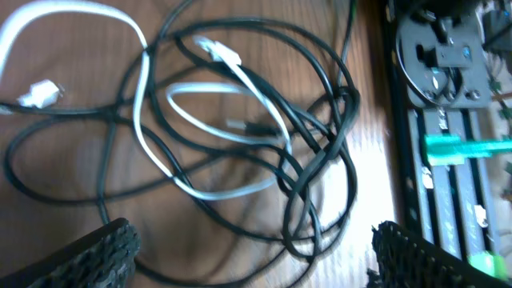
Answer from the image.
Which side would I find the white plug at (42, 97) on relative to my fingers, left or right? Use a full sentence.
Aligning the TCP with the white plug at (42, 97) requires a shift to the left.
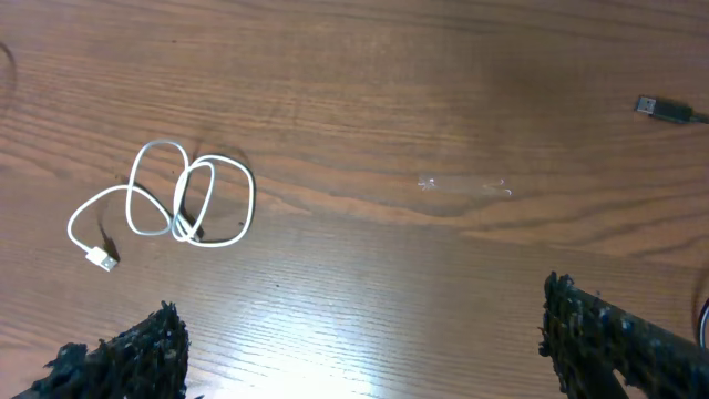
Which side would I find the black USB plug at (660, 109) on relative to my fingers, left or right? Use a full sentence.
Aligning the TCP with the black USB plug at (660, 109) requires a shift to the right.
